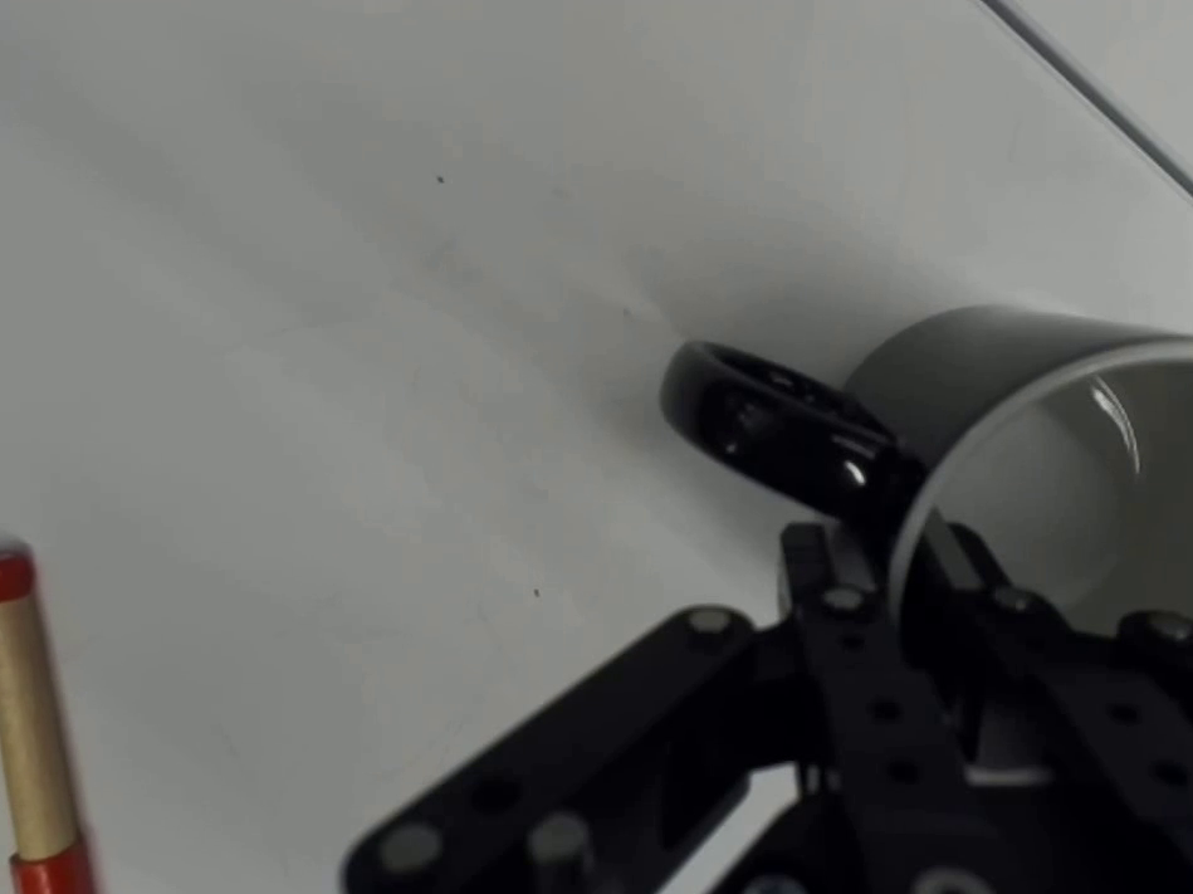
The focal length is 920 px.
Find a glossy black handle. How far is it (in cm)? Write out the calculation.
Location: (762, 416)
Edge pixels: (665, 375), (914, 490)
Apparent size = √((914 - 665)² + (490 - 375)²) = 274 px
True size ≈ 4.7 cm
Distance = focal length · true size / apparent size = 920 · 4.7 / 274 = 15.8 cm
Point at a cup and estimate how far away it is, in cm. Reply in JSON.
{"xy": [1176, 479], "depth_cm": 20.9}
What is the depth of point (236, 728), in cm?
25.4
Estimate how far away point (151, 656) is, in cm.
25.0
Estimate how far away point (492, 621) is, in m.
0.245
